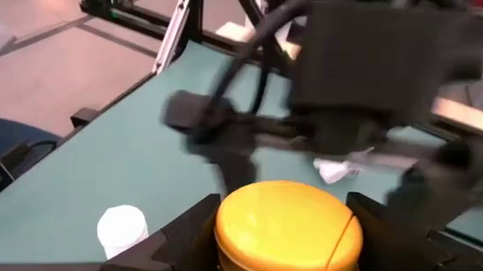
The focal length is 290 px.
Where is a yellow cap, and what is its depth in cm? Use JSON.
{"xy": [290, 230], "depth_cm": 8.9}
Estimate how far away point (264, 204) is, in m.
0.099
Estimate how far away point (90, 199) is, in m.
0.346
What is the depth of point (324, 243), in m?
0.085
